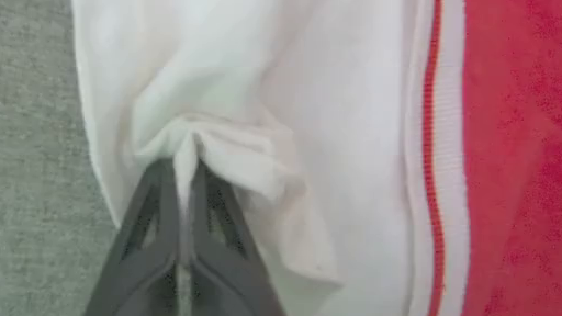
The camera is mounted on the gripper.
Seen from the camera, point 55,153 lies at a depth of 10 centimetres.
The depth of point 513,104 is 14 centimetres.
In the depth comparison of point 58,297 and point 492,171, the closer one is point 58,297.
